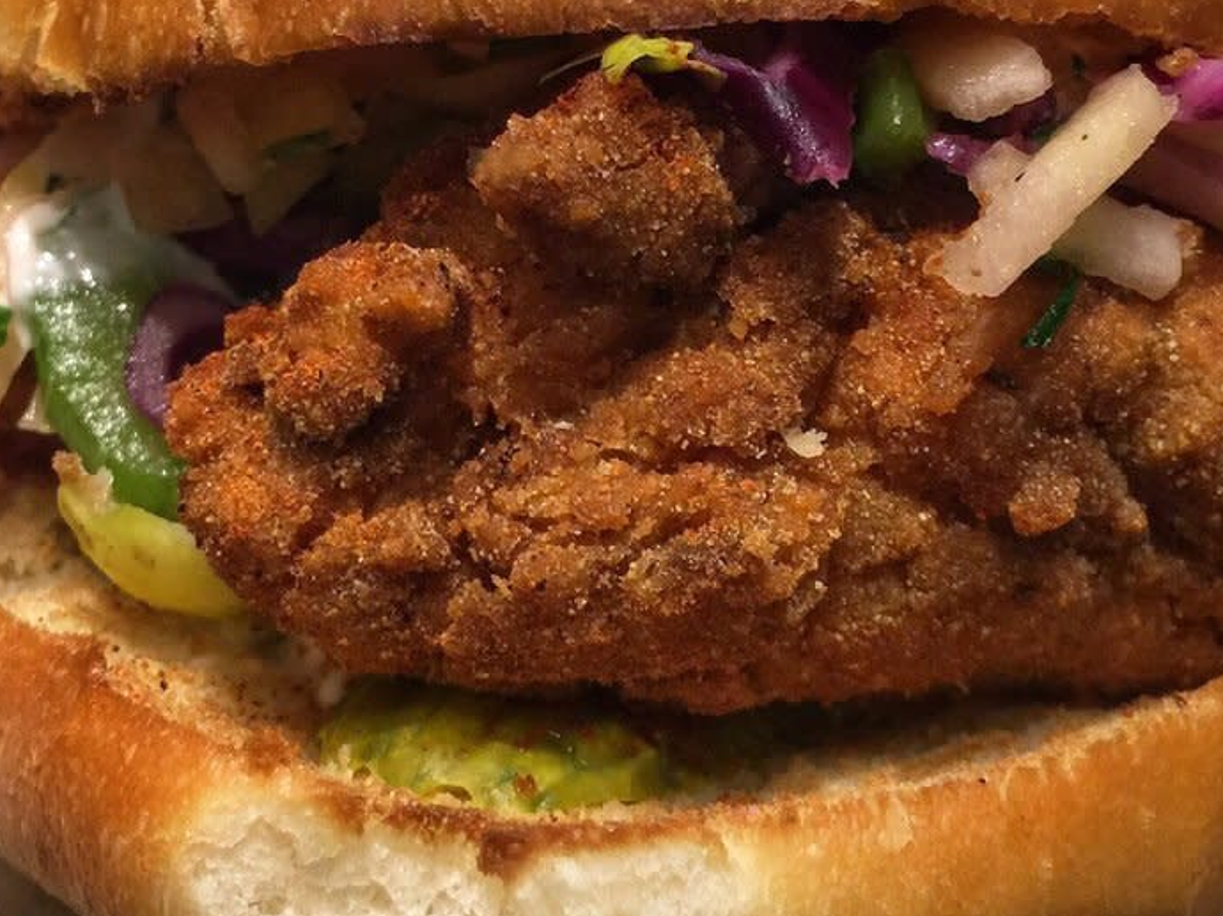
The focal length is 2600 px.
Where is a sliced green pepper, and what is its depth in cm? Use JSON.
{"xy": [101, 387], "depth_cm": 22.7}
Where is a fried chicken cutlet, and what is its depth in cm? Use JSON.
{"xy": [754, 438], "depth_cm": 20.3}
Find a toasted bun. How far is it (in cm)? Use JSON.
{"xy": [592, 895], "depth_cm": 19.5}
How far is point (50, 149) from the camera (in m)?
0.238
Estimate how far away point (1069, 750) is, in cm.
20.8
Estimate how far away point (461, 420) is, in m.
0.208
